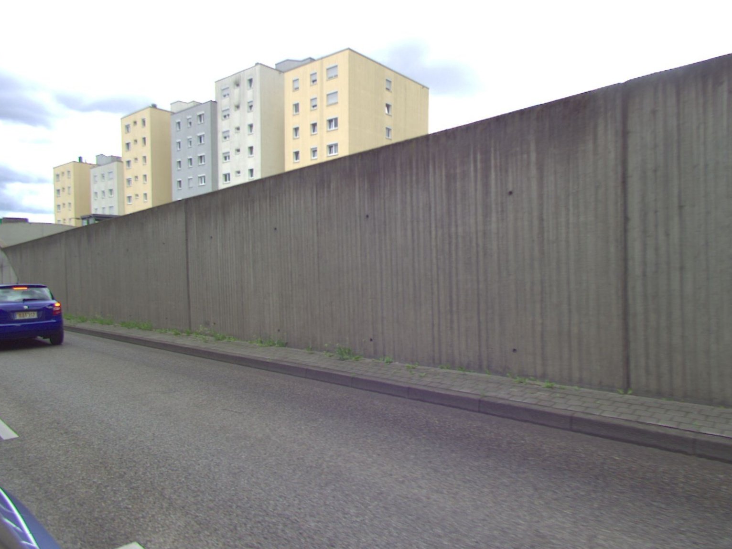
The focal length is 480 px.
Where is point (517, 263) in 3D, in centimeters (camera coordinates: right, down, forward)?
(190, -13, 585)

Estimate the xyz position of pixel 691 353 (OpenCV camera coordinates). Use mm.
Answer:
(3223, 762, 4534)

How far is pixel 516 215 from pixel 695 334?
230 centimetres

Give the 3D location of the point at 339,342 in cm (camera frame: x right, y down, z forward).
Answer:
(-43, 113, 814)

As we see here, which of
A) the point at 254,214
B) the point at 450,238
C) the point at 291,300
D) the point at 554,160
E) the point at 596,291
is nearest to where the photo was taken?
the point at 596,291

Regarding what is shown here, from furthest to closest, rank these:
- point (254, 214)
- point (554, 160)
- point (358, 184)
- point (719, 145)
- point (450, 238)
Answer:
point (254, 214)
point (358, 184)
point (450, 238)
point (554, 160)
point (719, 145)

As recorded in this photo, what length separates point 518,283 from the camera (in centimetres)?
586

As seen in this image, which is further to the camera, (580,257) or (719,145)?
(580,257)

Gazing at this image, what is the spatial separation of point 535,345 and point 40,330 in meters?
10.6

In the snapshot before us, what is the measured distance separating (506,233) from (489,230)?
0.75ft

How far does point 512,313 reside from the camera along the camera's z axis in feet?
19.4

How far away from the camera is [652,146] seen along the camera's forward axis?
4.75m

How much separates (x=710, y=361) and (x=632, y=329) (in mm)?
742

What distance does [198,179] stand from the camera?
2560 inches

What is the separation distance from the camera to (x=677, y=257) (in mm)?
4614

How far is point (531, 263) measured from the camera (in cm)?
572

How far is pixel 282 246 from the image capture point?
30.5 ft

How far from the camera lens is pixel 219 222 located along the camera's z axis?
10.9 m

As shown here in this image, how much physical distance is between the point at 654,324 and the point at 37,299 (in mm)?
12097

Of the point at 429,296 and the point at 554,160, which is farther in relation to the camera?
the point at 429,296

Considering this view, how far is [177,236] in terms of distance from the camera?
41.0 ft

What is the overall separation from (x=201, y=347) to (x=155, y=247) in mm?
4909
